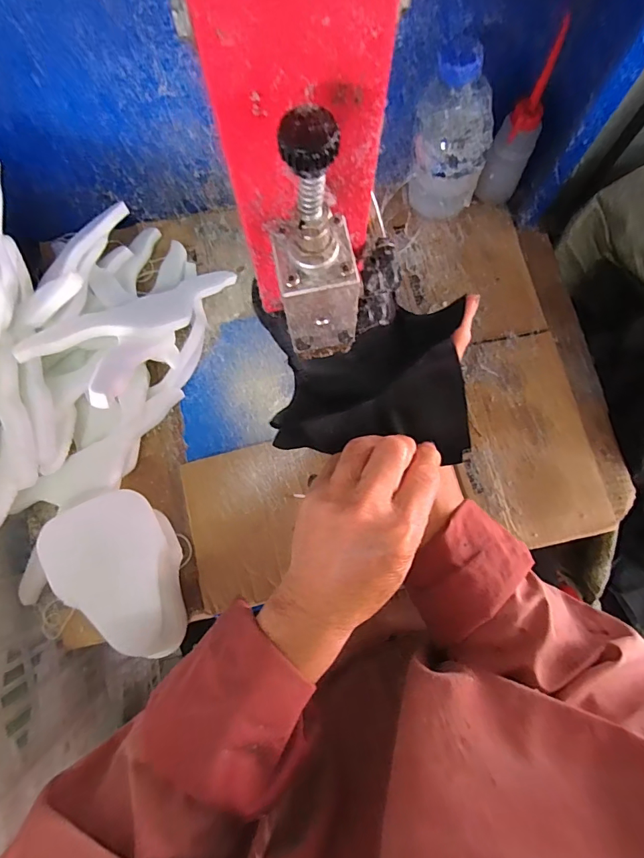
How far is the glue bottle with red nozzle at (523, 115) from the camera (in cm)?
48.8
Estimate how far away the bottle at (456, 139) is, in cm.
48.7
